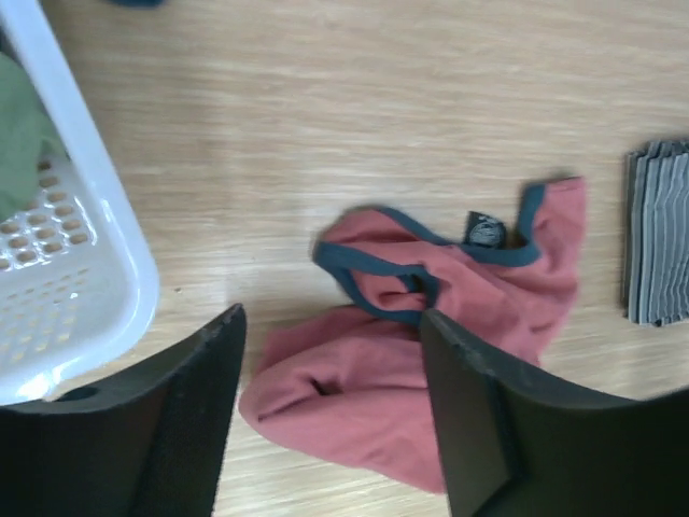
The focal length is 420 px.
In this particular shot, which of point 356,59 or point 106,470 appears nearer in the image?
point 106,470

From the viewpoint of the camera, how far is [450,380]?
11.0 cm

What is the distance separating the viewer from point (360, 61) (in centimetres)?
30.3

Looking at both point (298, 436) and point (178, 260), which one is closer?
point (298, 436)

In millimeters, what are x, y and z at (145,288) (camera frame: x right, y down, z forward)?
(-93, 13, 195)

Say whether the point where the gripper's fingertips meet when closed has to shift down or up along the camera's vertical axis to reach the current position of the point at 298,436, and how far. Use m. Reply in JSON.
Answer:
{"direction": "down", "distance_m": 0.088}

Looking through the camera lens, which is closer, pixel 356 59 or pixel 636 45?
pixel 356 59

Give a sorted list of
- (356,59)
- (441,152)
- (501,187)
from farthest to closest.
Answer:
(501,187) > (441,152) > (356,59)

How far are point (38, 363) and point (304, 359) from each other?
139 mm

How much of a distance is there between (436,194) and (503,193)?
2.59 inches

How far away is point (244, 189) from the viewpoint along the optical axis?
29.9cm

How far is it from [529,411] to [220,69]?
0.28 m

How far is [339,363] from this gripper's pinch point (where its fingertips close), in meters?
0.13

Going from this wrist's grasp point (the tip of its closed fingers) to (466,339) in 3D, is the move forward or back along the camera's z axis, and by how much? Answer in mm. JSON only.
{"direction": "back", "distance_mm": 40}

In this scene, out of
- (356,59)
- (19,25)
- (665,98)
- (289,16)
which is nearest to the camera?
(19,25)

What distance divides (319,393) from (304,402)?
1.3cm

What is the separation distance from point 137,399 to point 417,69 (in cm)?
31.2

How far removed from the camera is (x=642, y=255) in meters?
0.41

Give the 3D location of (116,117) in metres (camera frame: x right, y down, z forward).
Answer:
(-0.144, -0.090, 0.264)

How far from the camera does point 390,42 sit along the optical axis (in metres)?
0.31

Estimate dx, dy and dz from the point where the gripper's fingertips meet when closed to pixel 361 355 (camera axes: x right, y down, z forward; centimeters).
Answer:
(1.4, 4.5, 13.2)

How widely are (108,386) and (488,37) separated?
356 millimetres

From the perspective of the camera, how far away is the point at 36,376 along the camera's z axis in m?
0.18

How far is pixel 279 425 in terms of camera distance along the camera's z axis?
24.9 centimetres

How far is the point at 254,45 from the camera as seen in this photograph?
0.28 meters

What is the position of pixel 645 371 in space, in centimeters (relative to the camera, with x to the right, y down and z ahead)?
(34.7, 12.7, 48.3)

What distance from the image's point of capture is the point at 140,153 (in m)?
0.27
